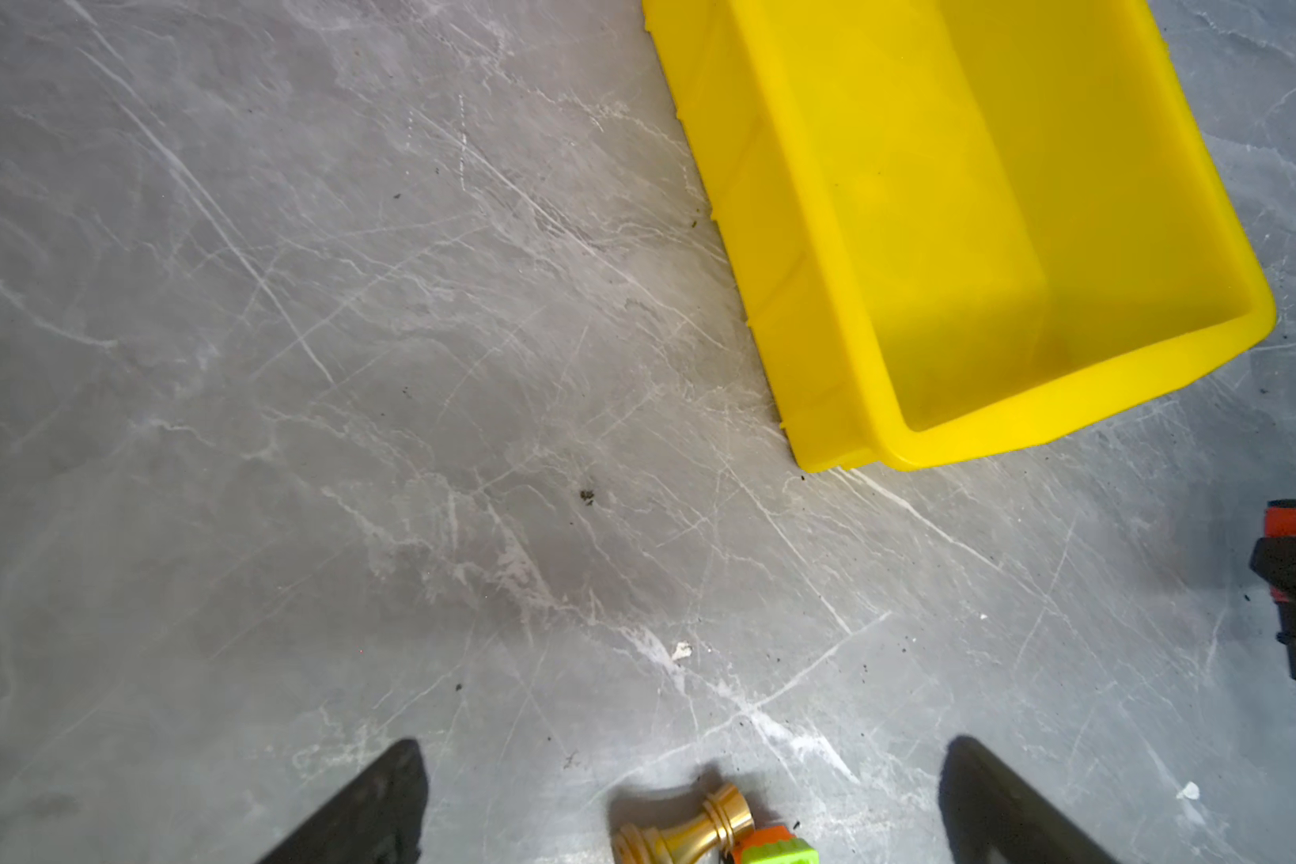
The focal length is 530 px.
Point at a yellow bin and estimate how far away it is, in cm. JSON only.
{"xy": [999, 271], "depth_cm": 26.2}
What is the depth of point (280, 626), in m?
0.174
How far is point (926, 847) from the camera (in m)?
0.211
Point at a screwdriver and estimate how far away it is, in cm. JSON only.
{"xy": [1294, 519], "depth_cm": 24.1}
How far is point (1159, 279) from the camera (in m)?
0.220
